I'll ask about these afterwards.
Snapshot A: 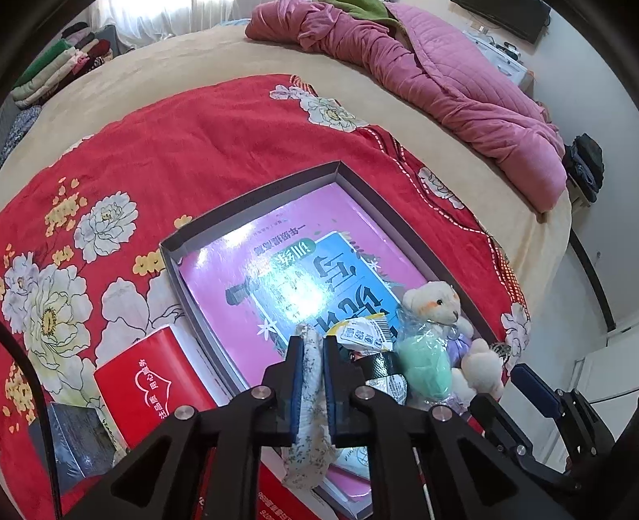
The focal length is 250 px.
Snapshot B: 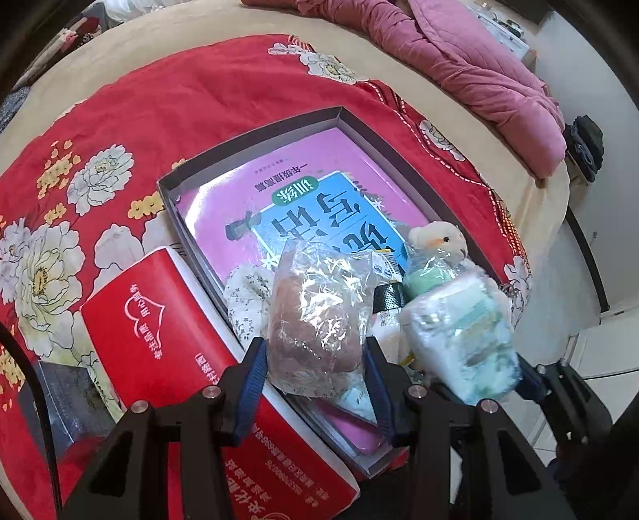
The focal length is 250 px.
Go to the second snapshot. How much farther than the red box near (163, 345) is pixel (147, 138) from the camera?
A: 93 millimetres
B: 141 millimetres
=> B
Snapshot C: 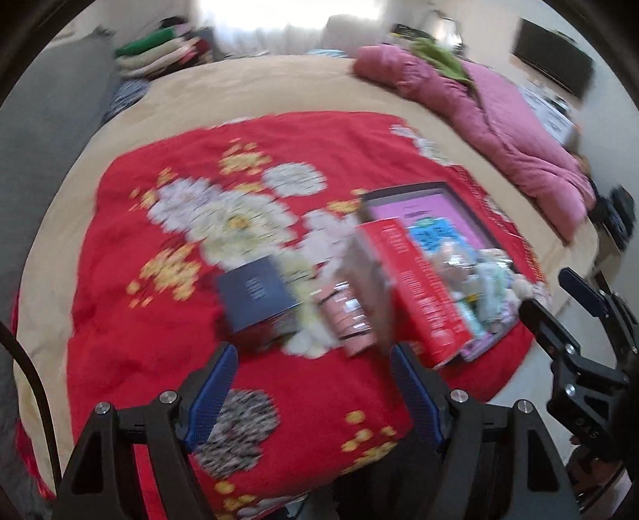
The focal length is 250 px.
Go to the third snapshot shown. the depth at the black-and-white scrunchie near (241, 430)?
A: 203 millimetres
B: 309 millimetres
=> A
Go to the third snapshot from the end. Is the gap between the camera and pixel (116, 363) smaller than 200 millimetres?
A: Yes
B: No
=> A
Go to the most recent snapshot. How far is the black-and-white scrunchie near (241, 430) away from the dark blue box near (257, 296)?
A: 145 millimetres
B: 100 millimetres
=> A
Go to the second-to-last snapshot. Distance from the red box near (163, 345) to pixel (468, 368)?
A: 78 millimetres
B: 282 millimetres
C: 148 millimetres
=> C
